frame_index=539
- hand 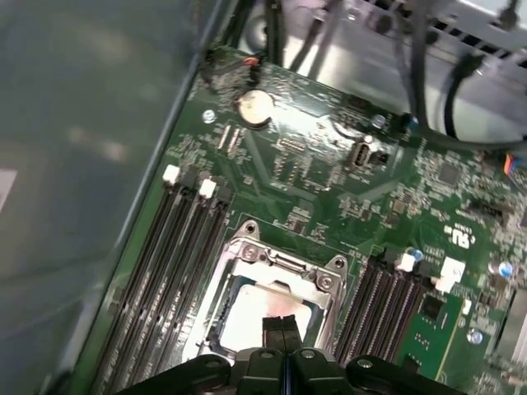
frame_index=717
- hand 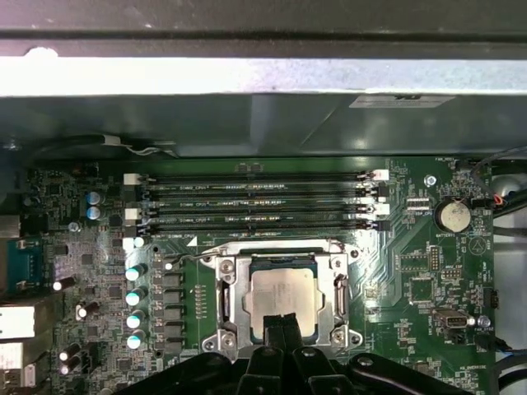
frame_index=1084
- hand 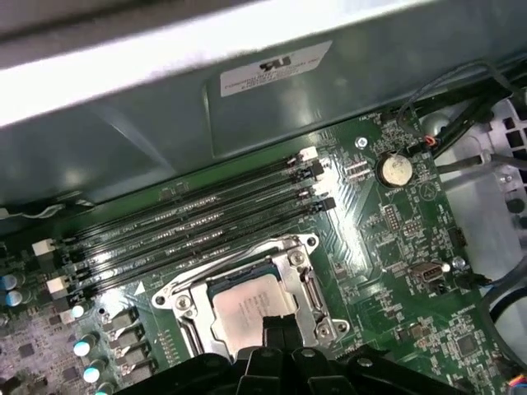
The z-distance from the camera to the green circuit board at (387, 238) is 205 mm.
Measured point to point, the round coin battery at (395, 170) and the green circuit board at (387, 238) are 43 mm apart.
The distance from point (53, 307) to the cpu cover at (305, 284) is 140 mm.
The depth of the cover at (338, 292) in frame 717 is 205 mm.
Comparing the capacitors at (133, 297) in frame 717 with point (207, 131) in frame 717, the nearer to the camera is point (207, 131) in frame 717.
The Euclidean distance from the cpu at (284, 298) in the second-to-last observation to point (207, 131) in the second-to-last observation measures 113 mm.
